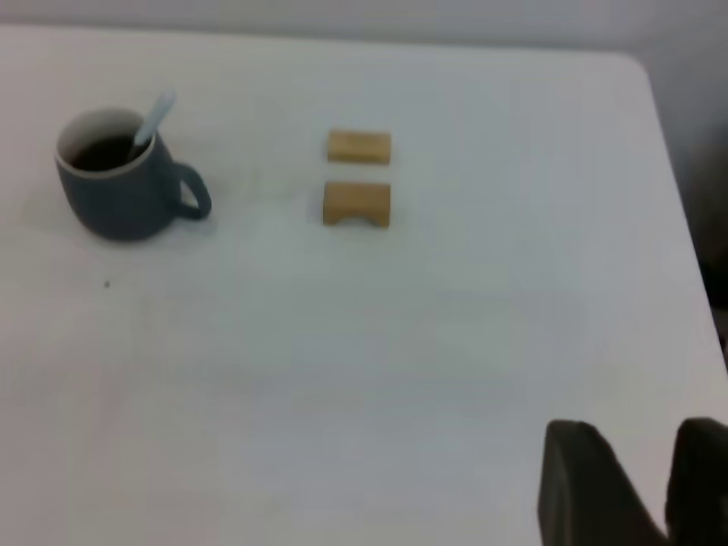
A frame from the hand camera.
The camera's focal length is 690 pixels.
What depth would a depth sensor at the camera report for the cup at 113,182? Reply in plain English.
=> Its depth is about 547 millimetres.
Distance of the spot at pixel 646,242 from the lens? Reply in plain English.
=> It's 652 millimetres away.
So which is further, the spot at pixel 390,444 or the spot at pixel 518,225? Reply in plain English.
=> It would be the spot at pixel 518,225.
